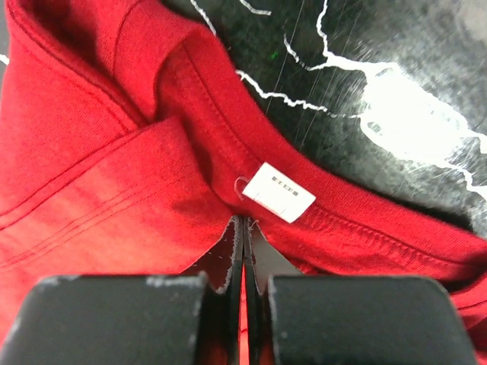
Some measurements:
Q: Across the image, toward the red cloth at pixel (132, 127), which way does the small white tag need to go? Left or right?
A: Left.
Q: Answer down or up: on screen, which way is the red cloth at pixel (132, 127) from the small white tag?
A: Up.
